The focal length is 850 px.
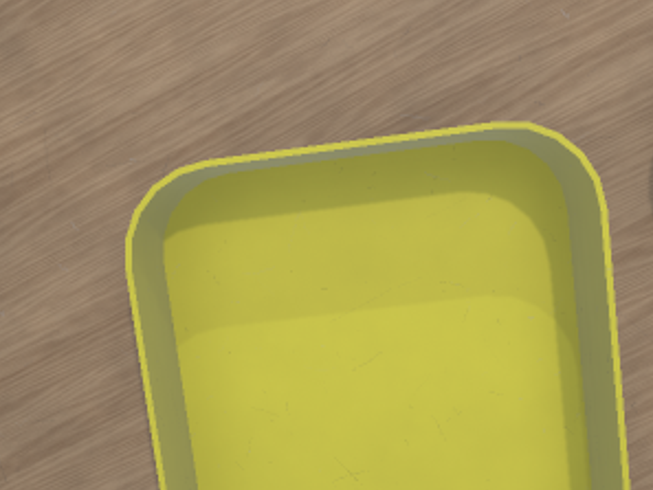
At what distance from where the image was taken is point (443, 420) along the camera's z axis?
468 mm

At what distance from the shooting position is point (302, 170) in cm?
46.6

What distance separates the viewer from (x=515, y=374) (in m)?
0.47

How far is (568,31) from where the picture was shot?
46.1 centimetres

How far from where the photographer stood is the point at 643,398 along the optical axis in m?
0.47

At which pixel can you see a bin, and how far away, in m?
[385, 387], 0.469 m

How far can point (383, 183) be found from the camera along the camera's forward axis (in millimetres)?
465

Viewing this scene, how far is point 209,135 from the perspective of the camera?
18.55 inches
